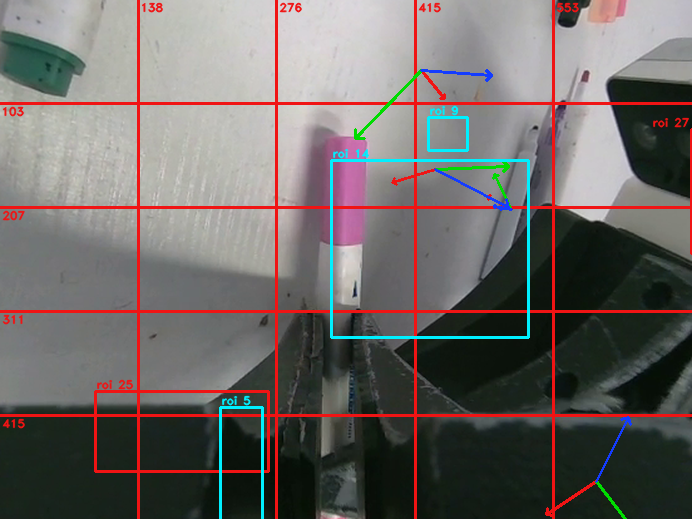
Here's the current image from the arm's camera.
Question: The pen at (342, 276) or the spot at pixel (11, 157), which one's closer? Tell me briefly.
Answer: The spot at pixel (11, 157), it seems.

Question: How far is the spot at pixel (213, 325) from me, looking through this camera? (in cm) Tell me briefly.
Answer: The spot at pixel (213, 325) sits about 13.2 cm away.

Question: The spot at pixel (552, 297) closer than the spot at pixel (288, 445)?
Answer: no

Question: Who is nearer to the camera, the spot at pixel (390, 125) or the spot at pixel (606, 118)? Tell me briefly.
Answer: Closer: the spot at pixel (390, 125)

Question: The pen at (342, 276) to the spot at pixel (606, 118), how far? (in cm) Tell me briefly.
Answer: Just about 28.8 cm.

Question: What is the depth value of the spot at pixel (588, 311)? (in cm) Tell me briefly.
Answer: Estimated at 15.2 cm.

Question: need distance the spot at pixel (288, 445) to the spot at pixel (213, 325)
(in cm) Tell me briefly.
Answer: I get 7.2 cm.

